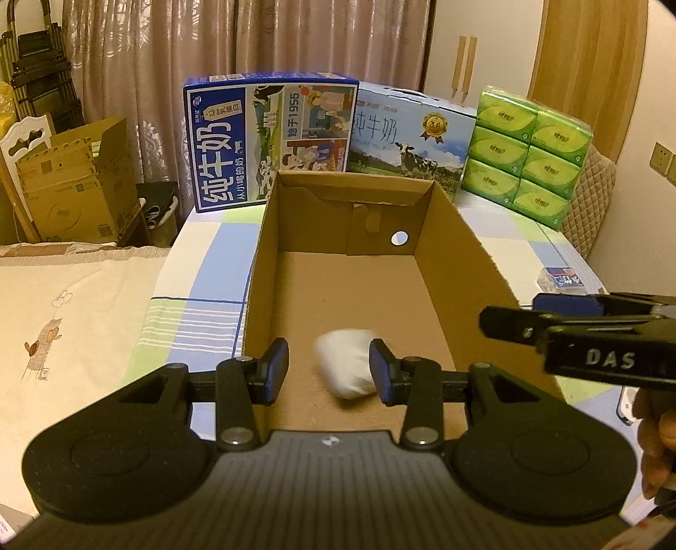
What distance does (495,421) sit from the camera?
5.9 centimetres

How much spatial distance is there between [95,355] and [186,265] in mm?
415

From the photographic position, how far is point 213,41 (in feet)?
3.642

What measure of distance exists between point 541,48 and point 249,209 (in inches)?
32.21

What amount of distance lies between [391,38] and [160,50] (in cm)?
110.4

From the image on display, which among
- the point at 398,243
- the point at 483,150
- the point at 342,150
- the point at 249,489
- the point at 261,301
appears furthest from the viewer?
the point at 483,150

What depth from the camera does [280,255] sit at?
1.474 ft

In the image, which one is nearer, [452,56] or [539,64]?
[539,64]

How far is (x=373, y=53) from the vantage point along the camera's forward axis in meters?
1.186

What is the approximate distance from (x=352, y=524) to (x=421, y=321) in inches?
14.07

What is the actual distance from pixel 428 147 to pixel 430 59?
987 mm

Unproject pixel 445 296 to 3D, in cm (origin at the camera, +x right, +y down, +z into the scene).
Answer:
(14.0, 3.5, 36.3)

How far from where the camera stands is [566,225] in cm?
79.0

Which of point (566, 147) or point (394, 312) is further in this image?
point (566, 147)

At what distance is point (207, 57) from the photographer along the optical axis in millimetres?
1151

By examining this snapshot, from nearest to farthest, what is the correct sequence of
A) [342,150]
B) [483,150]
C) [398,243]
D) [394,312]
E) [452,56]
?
[394,312] < [398,243] < [342,150] < [483,150] < [452,56]

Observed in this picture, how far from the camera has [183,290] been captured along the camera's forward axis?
38.5 centimetres

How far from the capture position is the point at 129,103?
3.981 feet

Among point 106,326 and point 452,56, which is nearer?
point 106,326

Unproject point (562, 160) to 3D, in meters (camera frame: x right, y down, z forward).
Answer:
(0.493, -0.227, 0.508)

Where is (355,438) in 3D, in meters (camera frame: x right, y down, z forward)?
(0.005, 0.036, 0.060)

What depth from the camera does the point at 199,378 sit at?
93 millimetres

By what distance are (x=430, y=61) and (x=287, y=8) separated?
690 mm
